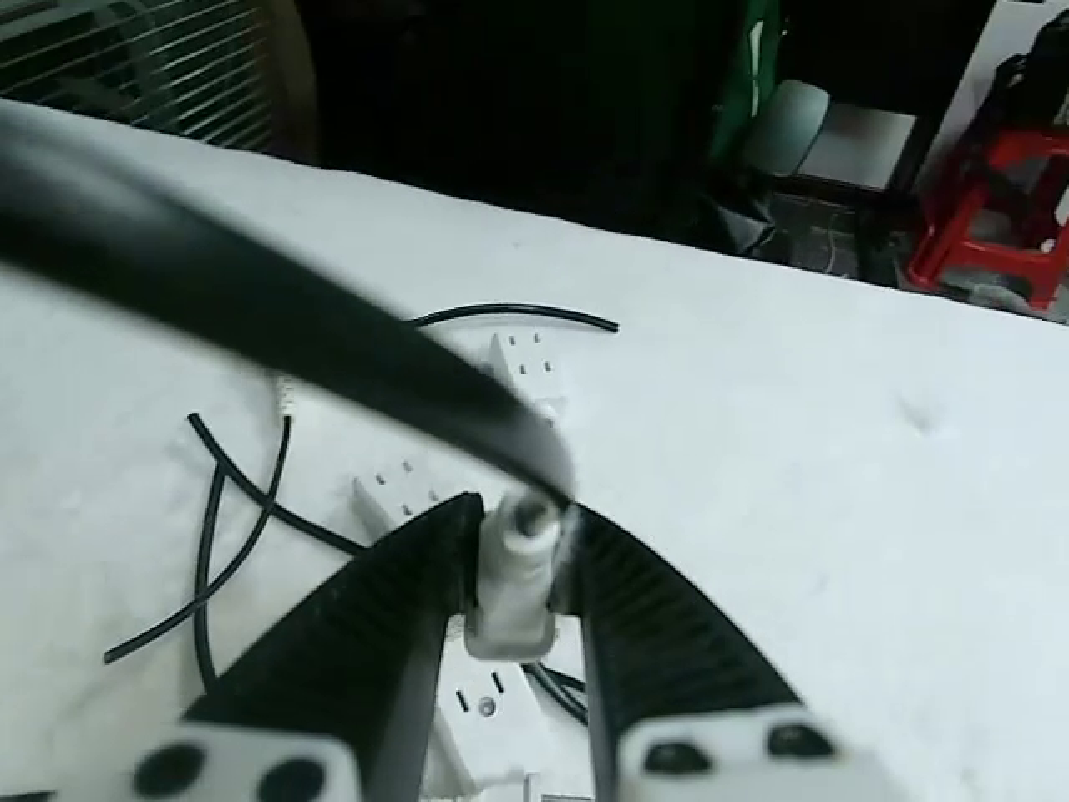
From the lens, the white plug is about 12 centimetres away.
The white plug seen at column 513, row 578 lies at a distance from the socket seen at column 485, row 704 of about 13 centimetres.
